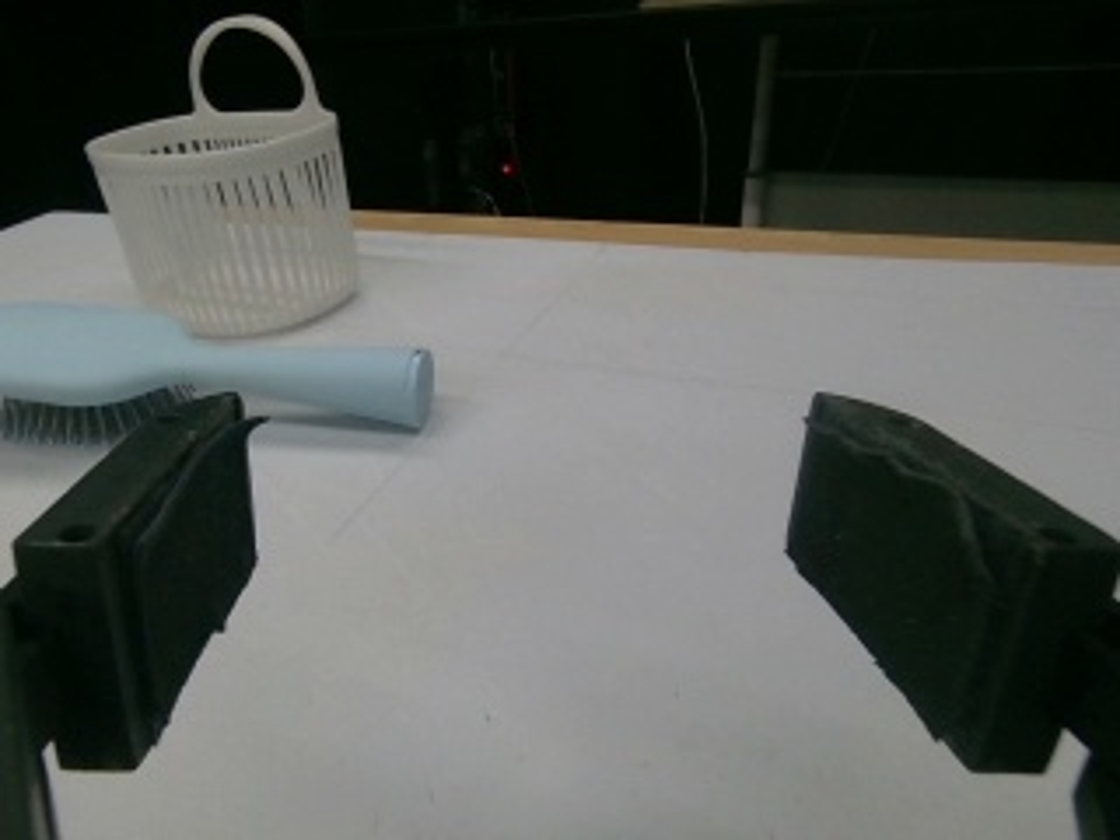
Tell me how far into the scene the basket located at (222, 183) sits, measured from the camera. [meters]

0.340 m

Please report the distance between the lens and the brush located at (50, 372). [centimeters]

28.7 cm

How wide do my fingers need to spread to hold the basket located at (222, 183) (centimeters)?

11.6 cm

